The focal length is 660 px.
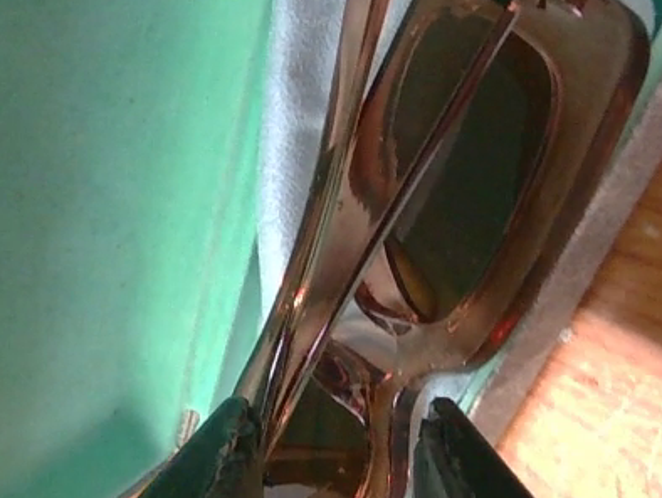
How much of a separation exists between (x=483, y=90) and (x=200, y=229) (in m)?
0.081

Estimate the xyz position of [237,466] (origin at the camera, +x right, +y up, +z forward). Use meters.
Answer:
(-0.011, -0.025, 0.077)

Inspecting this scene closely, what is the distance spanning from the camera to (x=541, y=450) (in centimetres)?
12.1

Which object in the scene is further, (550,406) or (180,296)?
(180,296)

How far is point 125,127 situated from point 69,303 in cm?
3.6

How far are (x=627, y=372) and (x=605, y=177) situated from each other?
3.6 centimetres

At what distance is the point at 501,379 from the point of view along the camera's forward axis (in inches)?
4.19

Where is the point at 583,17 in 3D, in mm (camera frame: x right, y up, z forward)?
(32, 29, 81)

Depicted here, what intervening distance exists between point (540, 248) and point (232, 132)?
2.81 inches

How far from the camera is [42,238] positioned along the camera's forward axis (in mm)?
112

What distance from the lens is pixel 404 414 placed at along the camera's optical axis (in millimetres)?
115

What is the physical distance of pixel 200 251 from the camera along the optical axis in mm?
153

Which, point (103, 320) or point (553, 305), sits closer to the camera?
point (553, 305)

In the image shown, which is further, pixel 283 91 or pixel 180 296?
pixel 180 296

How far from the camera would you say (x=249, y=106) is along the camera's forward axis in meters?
0.133

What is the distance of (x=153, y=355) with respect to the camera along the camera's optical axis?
0.160 meters

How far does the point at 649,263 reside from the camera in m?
0.099

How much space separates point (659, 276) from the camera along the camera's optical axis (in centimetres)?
9.8

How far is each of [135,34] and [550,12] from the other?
67 mm

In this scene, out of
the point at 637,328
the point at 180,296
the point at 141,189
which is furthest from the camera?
the point at 180,296

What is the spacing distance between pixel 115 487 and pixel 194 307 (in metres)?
0.052

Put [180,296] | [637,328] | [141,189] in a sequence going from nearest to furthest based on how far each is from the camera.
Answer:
1. [637,328]
2. [141,189]
3. [180,296]

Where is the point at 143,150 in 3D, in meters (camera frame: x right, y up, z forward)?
(-0.036, 0.019, 0.124)
